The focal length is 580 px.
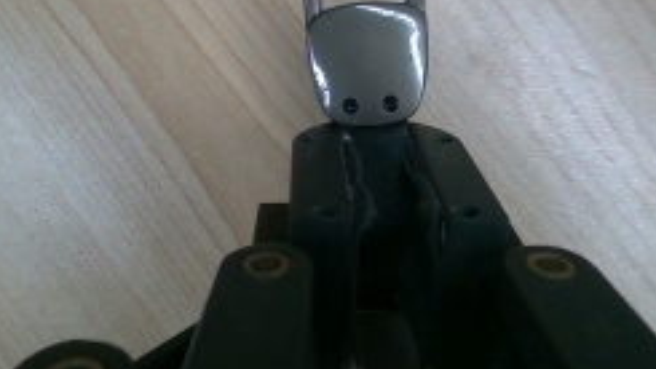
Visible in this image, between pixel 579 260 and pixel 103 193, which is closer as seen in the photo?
pixel 579 260

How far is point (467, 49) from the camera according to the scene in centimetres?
13.0

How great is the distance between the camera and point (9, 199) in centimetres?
13.7

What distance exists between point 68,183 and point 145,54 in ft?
0.12

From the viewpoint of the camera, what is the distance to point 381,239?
9.2 centimetres

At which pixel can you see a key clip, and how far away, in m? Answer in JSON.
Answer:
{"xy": [365, 6], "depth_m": 0.086}

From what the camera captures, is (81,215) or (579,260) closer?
(579,260)

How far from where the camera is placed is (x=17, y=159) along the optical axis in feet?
0.45

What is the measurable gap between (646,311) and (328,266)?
91 millimetres

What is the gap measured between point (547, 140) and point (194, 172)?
0.264ft

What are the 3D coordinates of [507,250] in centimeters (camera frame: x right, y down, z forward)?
(2.3, 0.8, 7.6)

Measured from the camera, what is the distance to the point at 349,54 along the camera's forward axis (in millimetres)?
88

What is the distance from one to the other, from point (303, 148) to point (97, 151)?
0.218ft

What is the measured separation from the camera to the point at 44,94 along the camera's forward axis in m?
0.14

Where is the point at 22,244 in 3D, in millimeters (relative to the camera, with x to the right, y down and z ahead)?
(-72, 14, 138)

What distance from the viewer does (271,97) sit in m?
0.13

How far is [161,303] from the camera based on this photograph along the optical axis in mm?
137

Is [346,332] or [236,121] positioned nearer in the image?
[346,332]
